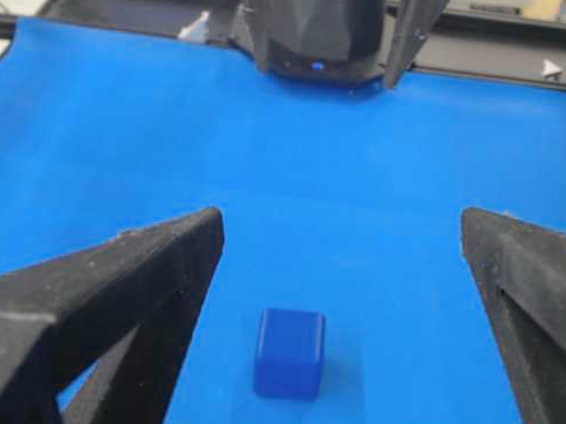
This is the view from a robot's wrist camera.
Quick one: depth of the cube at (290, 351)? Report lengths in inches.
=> ~17.4 in
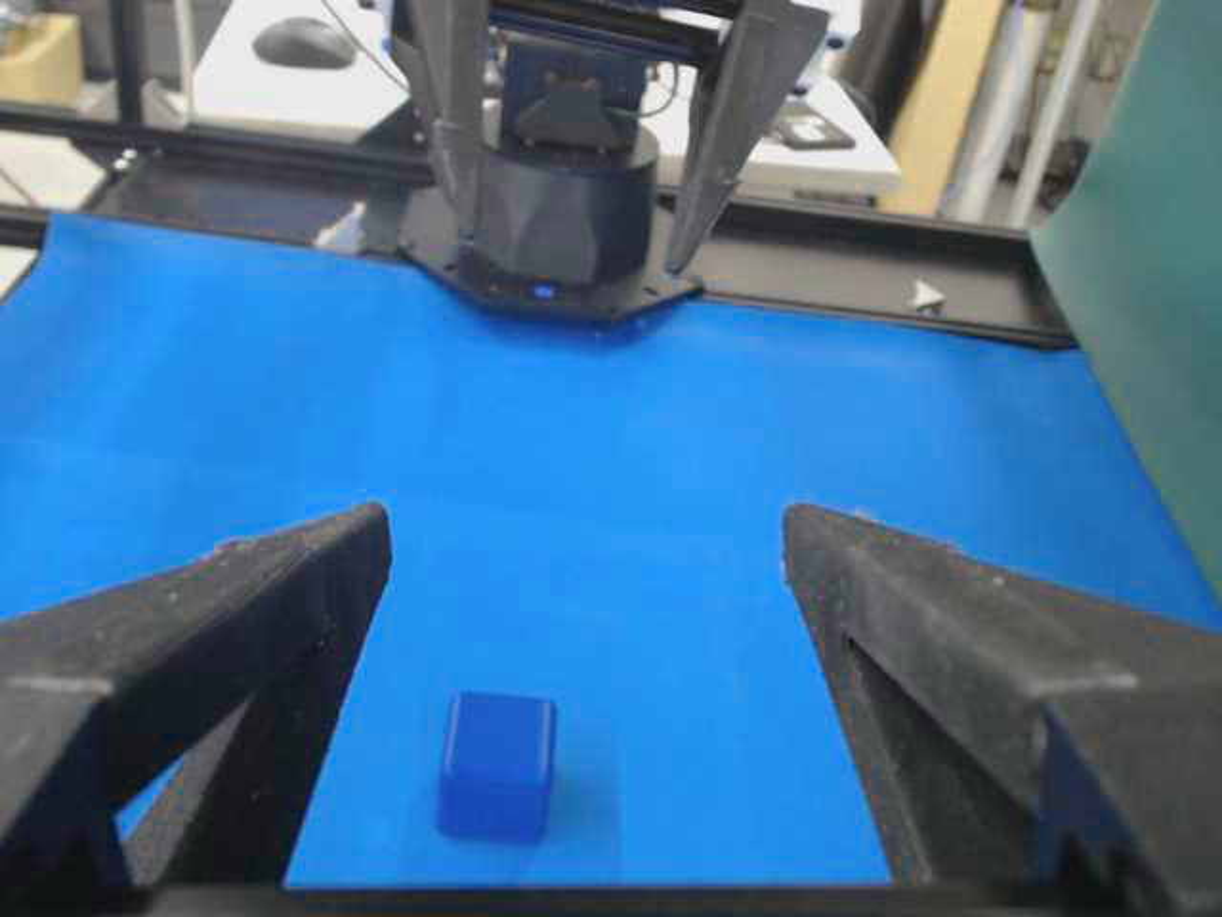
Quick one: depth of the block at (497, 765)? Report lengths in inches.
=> ~17.3 in
